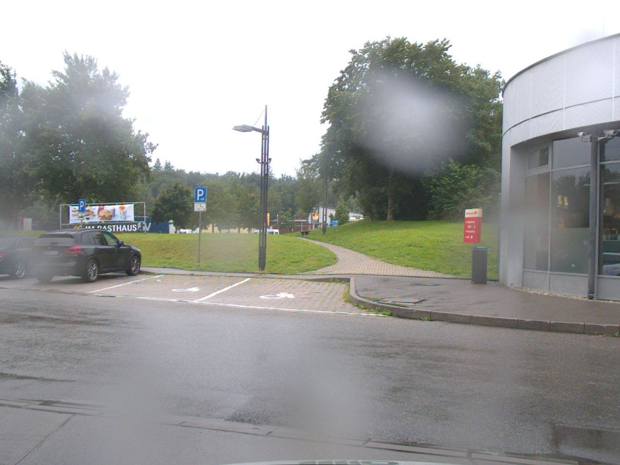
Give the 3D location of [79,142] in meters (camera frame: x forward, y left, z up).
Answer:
(60.39, 22.16, 8.31)

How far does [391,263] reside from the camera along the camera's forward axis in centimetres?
2398

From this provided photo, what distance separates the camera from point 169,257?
2922 cm

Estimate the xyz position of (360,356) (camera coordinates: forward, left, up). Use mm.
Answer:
(7841, -636, -1476)

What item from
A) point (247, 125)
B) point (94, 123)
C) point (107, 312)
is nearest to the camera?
point (107, 312)

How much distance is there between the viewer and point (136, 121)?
62.9m

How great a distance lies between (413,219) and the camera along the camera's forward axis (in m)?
49.4

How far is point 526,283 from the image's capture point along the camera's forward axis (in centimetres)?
1673

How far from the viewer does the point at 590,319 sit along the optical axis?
10202 millimetres

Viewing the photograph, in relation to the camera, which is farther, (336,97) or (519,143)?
(336,97)

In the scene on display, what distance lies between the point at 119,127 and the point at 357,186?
19.8 meters

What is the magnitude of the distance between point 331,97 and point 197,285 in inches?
1108

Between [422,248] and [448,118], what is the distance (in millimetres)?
15163

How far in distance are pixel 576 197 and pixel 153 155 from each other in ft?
134

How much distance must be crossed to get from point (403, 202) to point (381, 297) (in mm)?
36220

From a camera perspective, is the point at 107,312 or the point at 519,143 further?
the point at 519,143

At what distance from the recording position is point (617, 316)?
1046 cm

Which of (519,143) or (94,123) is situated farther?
(94,123)

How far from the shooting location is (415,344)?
8.76m

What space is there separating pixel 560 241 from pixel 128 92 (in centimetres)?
4704

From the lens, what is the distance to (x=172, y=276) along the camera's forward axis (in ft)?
72.2

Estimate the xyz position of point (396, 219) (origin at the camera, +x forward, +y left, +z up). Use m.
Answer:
(51.45, -7.18, 1.05)

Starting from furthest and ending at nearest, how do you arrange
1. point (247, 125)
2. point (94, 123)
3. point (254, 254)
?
point (94, 123), point (254, 254), point (247, 125)
